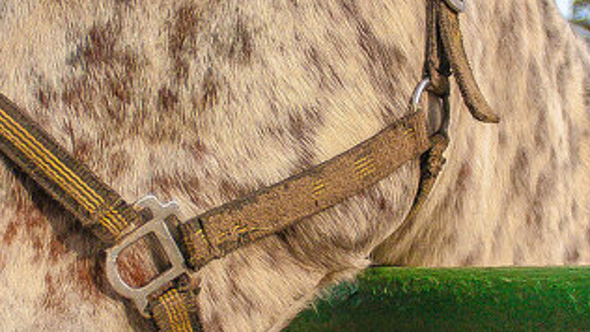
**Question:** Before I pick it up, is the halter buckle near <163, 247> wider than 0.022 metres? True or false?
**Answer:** true

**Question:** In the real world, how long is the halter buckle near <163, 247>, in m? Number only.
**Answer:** 0.055

